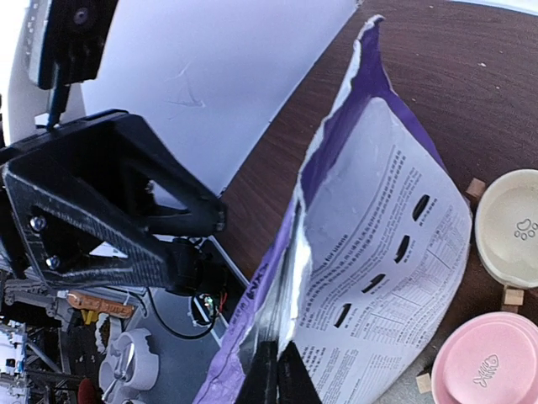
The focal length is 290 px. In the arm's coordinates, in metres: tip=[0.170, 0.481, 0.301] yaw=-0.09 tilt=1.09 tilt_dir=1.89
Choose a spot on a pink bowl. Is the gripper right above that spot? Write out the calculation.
Pink bowl: pixel (486, 364)
Going straight down, the gripper lands at: (420, 338)
Error right in the image ≈ 0.076 m
Error up in the image ≈ -0.045 m
Image right, in the arm's axes = (cos(yaw), sin(yaw)) = (cos(-0.09), sin(-0.09)) = (0.996, -0.090)
Image up, in the arm's axes = (-sin(yaw), cos(yaw)) = (0.090, 0.996)
Move = error right × image right + error up × image up = 0.076 × (0.996, -0.090) + (-0.045) × (0.090, 0.996) = (0.072, -0.052) m
Target = tip + move = (0.170, 0.481) + (0.072, -0.052) = (0.242, 0.429) m
Length of the move = √(0.072² + (-0.052)²) = 0.089 m
Lined up (within 0.02 m)? 0.089 ≥ 0.02, so no
